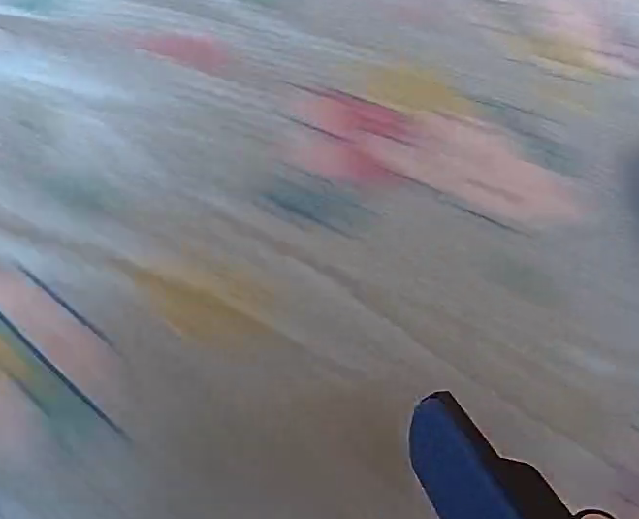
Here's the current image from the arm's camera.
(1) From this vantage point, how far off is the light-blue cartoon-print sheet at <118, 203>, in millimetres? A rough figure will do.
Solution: About 174 millimetres
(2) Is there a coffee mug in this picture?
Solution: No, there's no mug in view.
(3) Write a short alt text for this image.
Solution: Blurry view of a colorful printed surface with a blue-tipped gripper finger in the corner.
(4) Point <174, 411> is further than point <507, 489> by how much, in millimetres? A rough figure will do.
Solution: About 54 millimetres
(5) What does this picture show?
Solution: A motion-blurred close view of pale, wrinkled material with patches of pink, red, yellow and blue-green, and a blue and black gripper finger poking in at the lower right.
